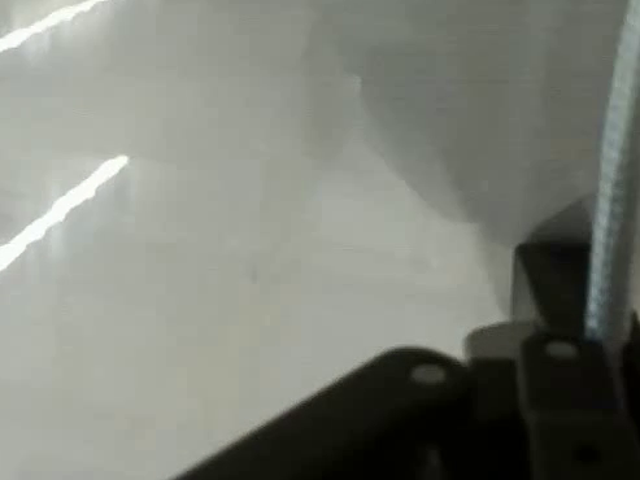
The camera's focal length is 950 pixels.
Tell me the distance from the viewpoint to the spot at pixel (x=90, y=92). In centimeters, please. Round it. Don't use digits.
=> Eighteen centimetres.
The spot at pixel (x=120, y=367) is further than the spot at pixel (x=395, y=26) by how much in centimeters? Round it. Don't use digits.
=> Five centimetres.
Between the spot at pixel (x=603, y=253) and the spot at pixel (x=43, y=269), which is further from where the shot was taken?
=> The spot at pixel (x=43, y=269).
What's the camera depth reading for the spot at pixel (x=413, y=46) in centimeters? Round it. Don't use digits.
=> Sixteen centimetres.
what depth is the spot at pixel (x=53, y=383) at
In centimeters, please. Round it. Don't use digits.
=> Twenty-one centimetres.
